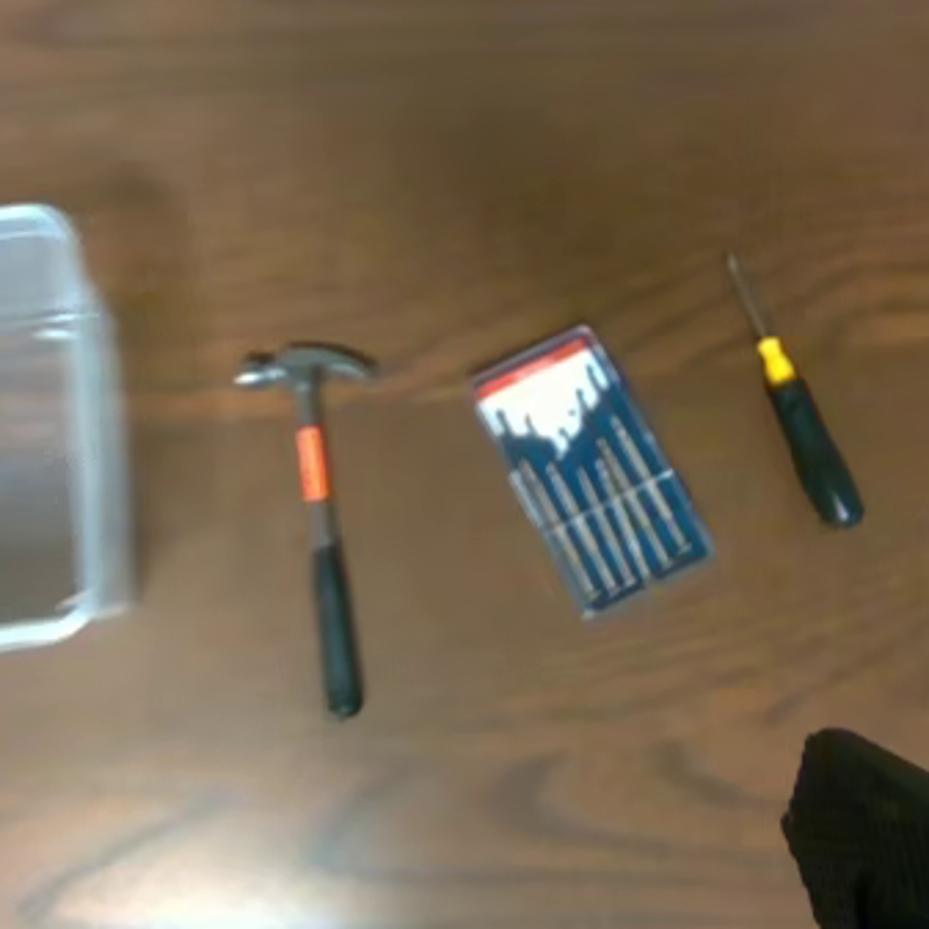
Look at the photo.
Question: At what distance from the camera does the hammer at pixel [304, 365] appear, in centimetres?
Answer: 46.4

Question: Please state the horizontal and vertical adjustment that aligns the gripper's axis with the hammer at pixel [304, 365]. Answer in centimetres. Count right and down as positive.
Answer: -2.9, 6.9

